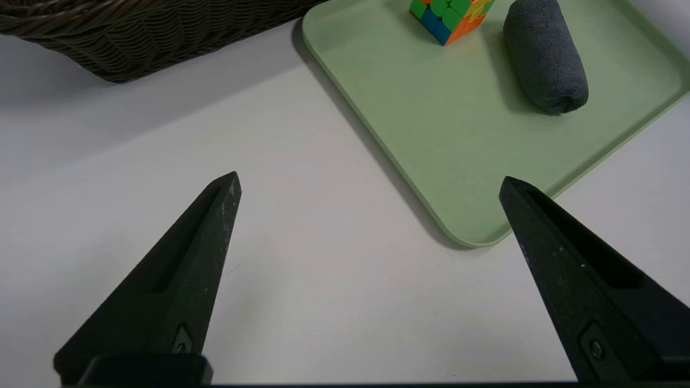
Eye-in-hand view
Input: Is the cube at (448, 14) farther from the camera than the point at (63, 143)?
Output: yes
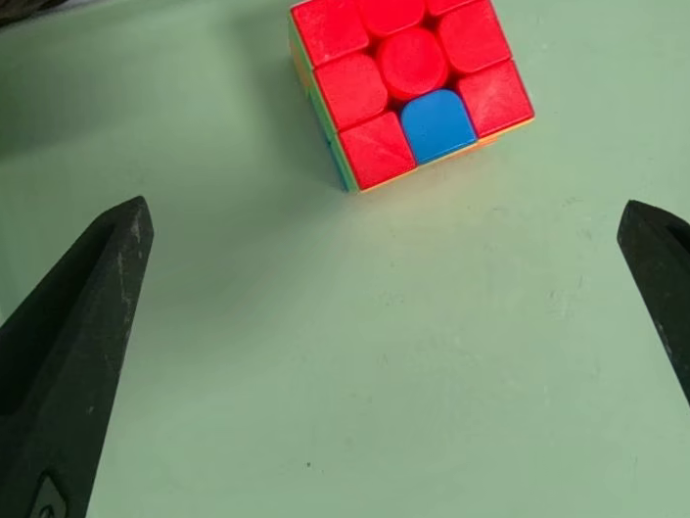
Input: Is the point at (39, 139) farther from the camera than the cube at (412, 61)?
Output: yes
